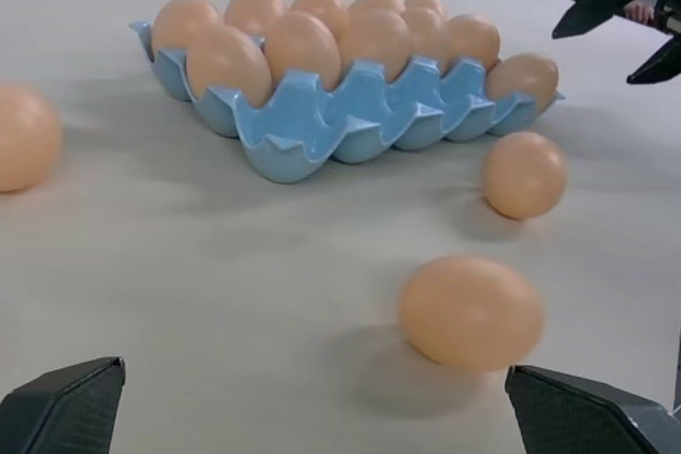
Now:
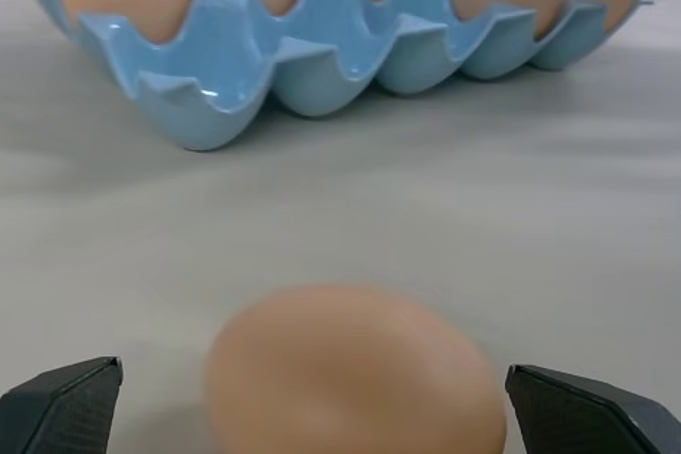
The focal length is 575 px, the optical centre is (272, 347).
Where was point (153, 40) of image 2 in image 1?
[254, 106]
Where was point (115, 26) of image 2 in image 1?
[236, 97]
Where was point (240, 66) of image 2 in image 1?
[316, 130]
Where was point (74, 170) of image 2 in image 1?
[204, 199]
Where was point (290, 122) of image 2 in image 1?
[335, 168]
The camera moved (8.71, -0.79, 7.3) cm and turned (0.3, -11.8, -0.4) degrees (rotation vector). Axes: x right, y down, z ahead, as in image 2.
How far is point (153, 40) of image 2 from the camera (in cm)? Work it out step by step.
Match in image 1: (254, 106)
Lens distortion: small
Corrected for the turn = (254, 106) rotated by (-0.3, 11.8, 0.4) degrees = (375, 106)
Parallax in x = 375 - 153 = 222 px
Pixels from centre = 375 - 272 = 103 px
Depth = (focal length × move right - pixels from centre × move ahead) / parallax = (575 × 8.71 - 103 × 7.3) / 222 = (5008.25 - 751.9) / 222 = 4256.35 / 222 = 19.2 cm
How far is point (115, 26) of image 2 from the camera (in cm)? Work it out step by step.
Match in image 1: (236, 97)
Lens distortion: small
Corrected for the turn = (236, 97) rotated by (-0.3, 11.8, 0.4) degrees = (357, 99)
Parallax in x = 357 - 115 = 242 px
Pixels from centre = 357 - 272 = 85 px
Depth = (focal length × move right - pixels from centre × move ahead) / parallax = (575 × 8.71 - 85 × 7.3) / 242 = (5008.25 - 620.5) / 242 = 4387.75 / 242 = 18.1 cm
